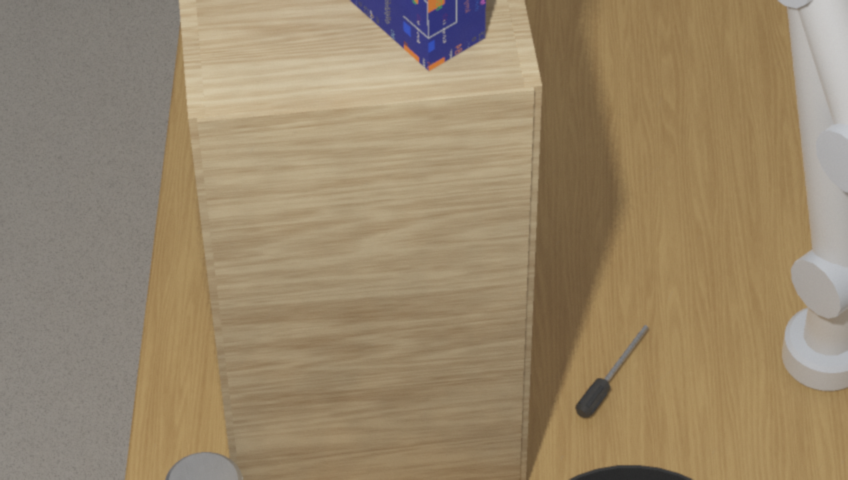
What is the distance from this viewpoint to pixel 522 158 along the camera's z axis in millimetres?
1816

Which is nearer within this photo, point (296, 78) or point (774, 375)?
point (296, 78)

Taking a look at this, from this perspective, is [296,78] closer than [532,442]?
Yes

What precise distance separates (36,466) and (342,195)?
1.245m

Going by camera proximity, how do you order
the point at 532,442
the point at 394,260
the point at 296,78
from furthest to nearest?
the point at 532,442
the point at 394,260
the point at 296,78

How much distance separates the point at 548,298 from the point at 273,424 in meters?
0.375

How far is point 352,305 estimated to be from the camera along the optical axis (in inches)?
75.85

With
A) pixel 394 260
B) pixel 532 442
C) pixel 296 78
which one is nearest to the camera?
pixel 296 78

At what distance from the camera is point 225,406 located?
6.610 feet

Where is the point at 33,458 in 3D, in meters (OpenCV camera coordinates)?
(-0.476, 0.267, 2.966)

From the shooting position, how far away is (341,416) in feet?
6.689

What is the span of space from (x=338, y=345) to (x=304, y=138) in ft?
0.823

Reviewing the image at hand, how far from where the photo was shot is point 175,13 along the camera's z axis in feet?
11.345

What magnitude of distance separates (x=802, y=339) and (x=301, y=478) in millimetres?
483

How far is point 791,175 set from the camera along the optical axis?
7.875ft

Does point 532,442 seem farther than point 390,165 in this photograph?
Yes

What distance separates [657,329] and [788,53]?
39.2cm

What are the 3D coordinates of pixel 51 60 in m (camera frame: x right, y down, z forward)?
(-0.521, -0.251, 3.400)

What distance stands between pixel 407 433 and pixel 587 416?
8.34 inches

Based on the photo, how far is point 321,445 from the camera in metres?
2.067

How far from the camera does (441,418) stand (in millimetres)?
2058

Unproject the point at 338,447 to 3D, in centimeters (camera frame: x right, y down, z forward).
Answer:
(-7.3, 17.7, 207.3)

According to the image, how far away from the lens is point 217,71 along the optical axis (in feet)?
5.827
